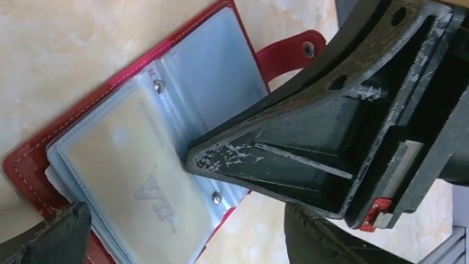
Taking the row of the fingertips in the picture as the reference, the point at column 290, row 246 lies below it.
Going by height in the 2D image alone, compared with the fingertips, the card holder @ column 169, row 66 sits higher.
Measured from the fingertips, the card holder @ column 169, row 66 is 8.1 centimeters away.
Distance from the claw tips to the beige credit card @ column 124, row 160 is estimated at 4.0 centimeters.
